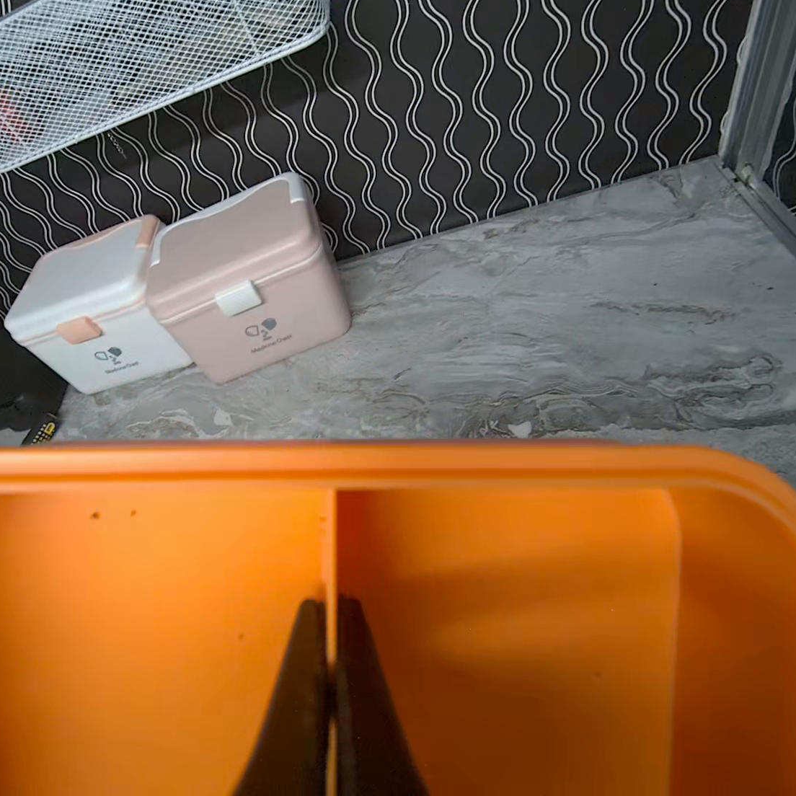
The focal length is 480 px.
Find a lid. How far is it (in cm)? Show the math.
Position in the image: (84, 280)
Endpoints: (9, 310), (148, 255)
Size in pixels = sqrt((148 - 9)^2 + (310 - 255)^2) = 149 px
True size ≈ 21.2 cm
Depth = focal length * true size / size in pixels = 480 * 21.2 / 149 = 68.3 cm
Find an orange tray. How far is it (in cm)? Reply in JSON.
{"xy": [41, 611], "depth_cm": 10.5}
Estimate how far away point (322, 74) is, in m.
0.590
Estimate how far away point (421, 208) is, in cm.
71.7
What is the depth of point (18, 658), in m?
0.106
